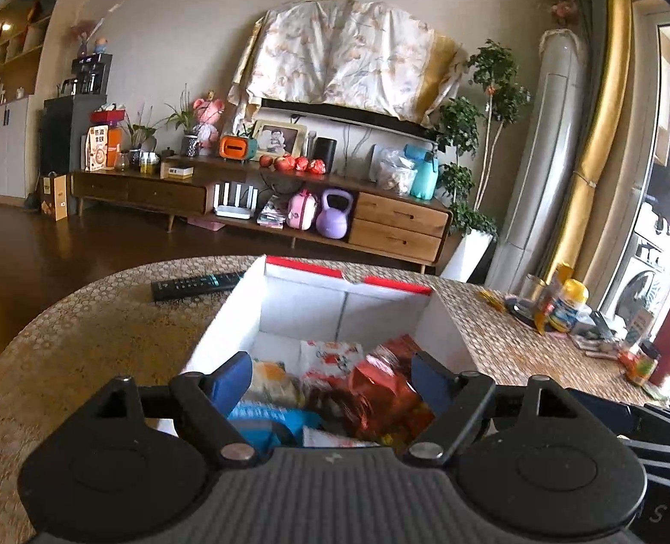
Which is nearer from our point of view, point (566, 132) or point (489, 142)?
point (566, 132)

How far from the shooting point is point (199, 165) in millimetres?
1651

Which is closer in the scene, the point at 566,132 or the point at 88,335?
the point at 88,335

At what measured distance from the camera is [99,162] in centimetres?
162.2

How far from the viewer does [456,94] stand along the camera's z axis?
1510mm

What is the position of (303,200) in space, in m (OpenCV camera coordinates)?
(-0.163, -0.372, 1.639)

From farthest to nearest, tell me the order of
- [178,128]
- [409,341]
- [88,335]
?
[178,128] → [88,335] → [409,341]

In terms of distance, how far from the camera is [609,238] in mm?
1210

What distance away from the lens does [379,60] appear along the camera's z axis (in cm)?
144.2

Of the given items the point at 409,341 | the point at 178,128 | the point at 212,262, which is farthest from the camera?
the point at 178,128

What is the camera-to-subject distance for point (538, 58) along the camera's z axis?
1325 mm

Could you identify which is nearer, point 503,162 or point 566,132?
point 566,132

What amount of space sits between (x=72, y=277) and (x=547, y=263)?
239.5 centimetres

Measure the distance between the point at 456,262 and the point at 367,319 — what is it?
4.700 feet

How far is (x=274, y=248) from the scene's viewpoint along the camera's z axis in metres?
1.779

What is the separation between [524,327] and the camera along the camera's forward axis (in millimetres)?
548

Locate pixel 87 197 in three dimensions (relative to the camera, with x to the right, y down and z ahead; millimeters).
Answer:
(-1643, -511, 1640)

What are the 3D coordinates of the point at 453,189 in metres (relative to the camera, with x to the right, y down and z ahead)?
(0.656, -0.463, 1.669)

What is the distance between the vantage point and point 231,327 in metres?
0.265

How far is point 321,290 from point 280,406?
0.147m

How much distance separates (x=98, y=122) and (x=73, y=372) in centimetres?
222.4

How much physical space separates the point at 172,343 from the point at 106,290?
168mm

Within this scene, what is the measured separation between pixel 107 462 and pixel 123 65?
8.481 ft
